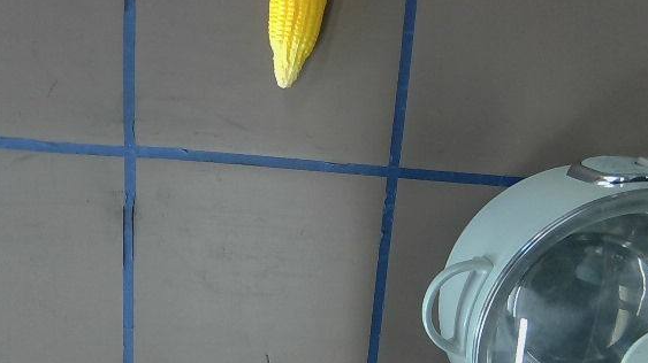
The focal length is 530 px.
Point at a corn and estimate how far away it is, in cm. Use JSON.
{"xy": [299, 5], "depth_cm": 42.1}
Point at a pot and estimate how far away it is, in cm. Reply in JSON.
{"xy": [509, 230], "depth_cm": 38.9}
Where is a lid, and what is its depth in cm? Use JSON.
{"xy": [578, 309], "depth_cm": 44.6}
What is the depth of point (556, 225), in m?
0.354
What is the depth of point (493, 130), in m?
0.476
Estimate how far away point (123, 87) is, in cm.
47.6
